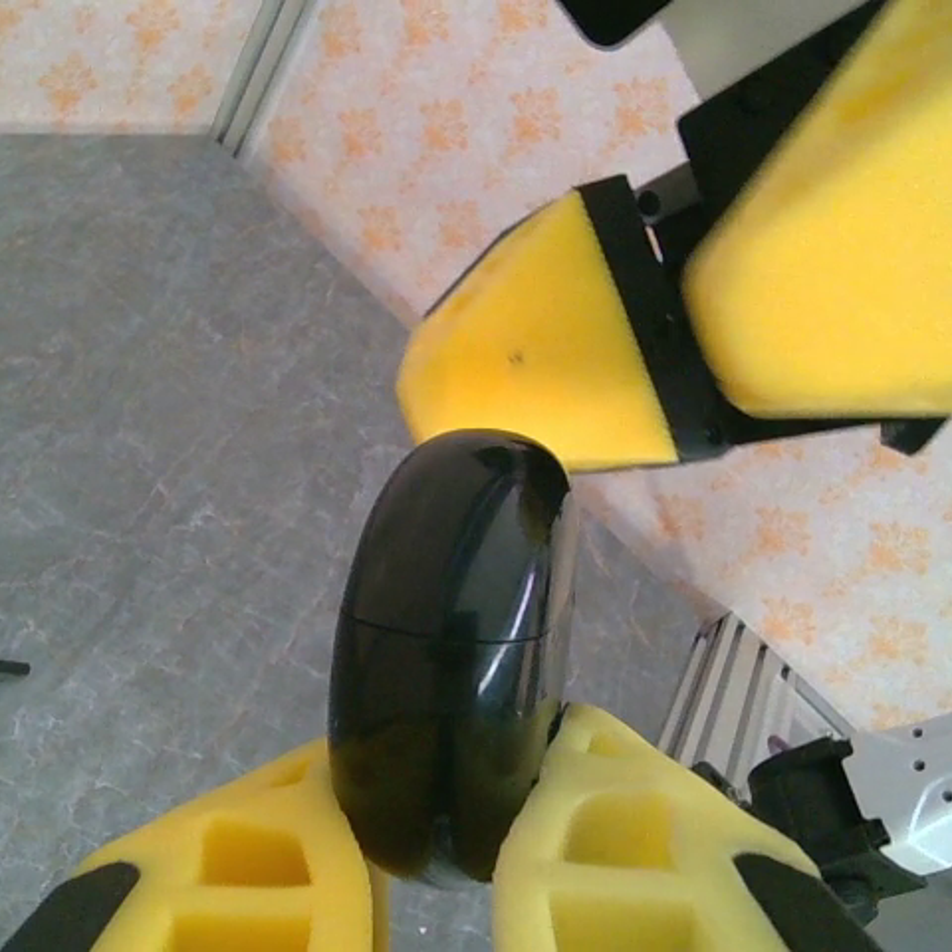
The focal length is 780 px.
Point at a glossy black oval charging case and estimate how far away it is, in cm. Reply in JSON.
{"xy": [457, 613], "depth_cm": 6.6}
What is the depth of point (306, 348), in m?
0.67
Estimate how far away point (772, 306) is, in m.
0.07
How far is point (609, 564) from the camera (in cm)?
71.0
